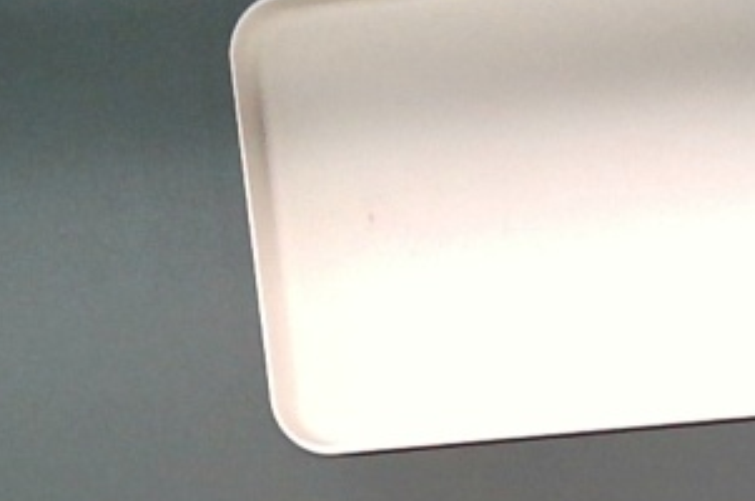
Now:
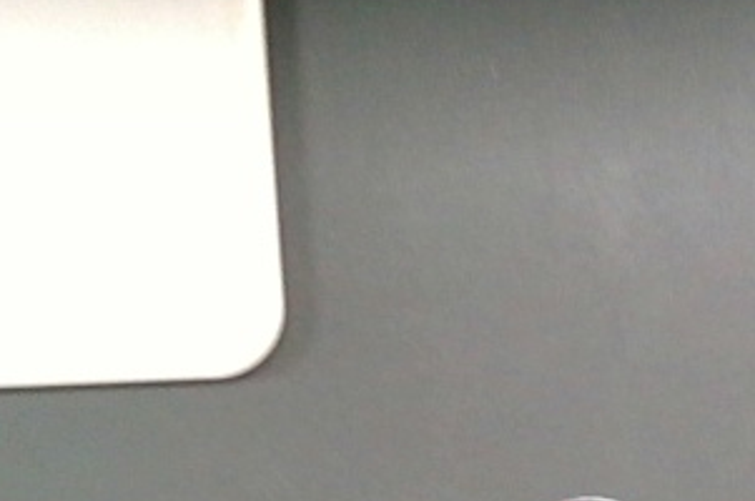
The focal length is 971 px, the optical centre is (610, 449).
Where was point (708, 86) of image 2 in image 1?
out of view
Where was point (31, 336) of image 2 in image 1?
[707, 381]
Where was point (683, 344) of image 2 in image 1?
out of view
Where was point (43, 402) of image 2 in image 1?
[716, 434]
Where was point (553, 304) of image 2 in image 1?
out of view
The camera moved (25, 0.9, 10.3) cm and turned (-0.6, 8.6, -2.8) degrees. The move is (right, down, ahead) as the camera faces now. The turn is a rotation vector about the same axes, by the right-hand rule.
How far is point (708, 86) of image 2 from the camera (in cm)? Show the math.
Same point in image 1: out of view, so can't triangulate
Depth: about 47.7 cm
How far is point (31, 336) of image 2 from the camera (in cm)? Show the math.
Same point in image 1: (707, 381)
Lens distortion: small
Corrected for the turn = (707, 381) rotated by (0.6, -8.6, 2.8) degrees = (564, 372)
Disparity in x = 564 - 31 = 533 px
Pixels from centre = 564 - 610 = -46 px
Depth = (focal length * move right - pixels from centre * move ahead) / disparity = (971 * 25 - (-46) * 10.3) / 533 = (24275 - (-473.8)) / 533 = 24748.8 / 533 = 46.4 cm
